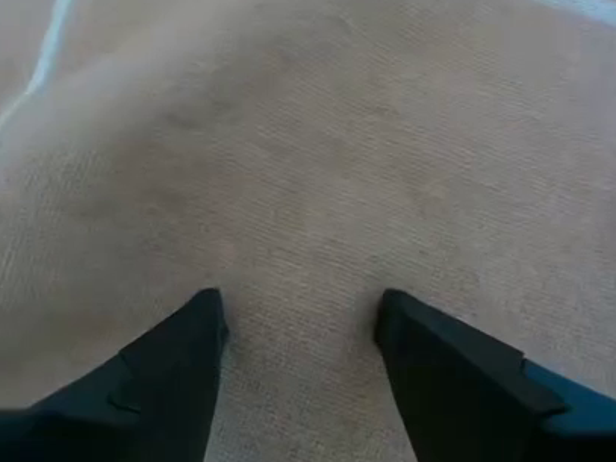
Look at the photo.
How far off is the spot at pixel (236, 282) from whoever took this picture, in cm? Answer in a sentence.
The range from the camera to the spot at pixel (236, 282) is 10.7 cm.
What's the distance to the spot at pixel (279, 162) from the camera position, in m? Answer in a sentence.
From the lens, the spot at pixel (279, 162) is about 0.112 m away.
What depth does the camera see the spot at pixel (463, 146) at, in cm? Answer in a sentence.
The distance between the lens and the spot at pixel (463, 146) is 11.6 cm.
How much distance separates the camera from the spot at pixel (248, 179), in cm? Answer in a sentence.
Measured from the camera, the spot at pixel (248, 179) is 11.1 cm away.
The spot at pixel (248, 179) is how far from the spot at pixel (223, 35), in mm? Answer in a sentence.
The real-world distance between the spot at pixel (223, 35) and the spot at pixel (248, 179) is approximately 34 mm.
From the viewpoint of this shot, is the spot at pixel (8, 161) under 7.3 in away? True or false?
True
